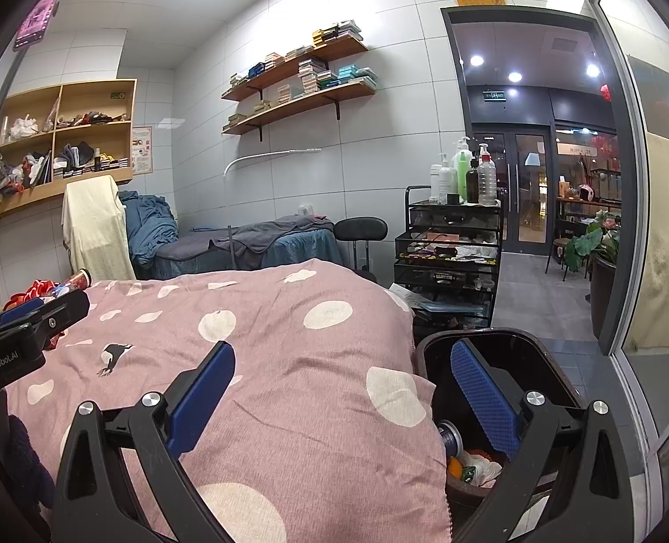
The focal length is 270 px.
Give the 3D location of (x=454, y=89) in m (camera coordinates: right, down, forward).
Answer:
(0.608, -0.936, 1.050)

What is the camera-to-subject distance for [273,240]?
115.9 cm

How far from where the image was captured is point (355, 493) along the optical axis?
0.425ft

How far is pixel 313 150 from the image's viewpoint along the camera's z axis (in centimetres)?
153.2

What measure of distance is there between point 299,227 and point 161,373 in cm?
112.1

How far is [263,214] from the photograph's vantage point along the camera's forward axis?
199.4 centimetres

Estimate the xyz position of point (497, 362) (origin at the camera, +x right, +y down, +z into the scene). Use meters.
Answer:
(0.281, 0.158, 0.386)

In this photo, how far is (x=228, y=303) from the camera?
0.471 m

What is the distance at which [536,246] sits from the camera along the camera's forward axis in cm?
335.4

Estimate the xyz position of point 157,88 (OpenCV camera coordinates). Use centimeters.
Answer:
(-222.0, -225.0, 221.6)

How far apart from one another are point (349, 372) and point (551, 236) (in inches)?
168.36

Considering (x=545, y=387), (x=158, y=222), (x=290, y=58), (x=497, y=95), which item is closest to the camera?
(x=545, y=387)

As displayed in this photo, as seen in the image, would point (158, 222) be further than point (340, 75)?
Yes

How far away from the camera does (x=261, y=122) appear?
169.2cm

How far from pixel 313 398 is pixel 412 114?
144.7cm

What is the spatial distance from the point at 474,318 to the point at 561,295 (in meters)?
2.223

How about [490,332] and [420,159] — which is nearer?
[490,332]

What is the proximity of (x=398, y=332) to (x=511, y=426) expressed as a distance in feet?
1.070

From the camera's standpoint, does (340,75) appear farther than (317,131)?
No

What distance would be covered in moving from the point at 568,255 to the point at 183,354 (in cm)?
234.2

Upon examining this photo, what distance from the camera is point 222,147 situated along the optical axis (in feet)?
6.799

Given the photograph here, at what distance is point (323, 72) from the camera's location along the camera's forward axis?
1.239 meters

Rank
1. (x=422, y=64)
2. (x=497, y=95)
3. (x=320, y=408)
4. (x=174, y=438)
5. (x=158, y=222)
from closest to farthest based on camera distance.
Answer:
(x=174, y=438), (x=320, y=408), (x=422, y=64), (x=158, y=222), (x=497, y=95)
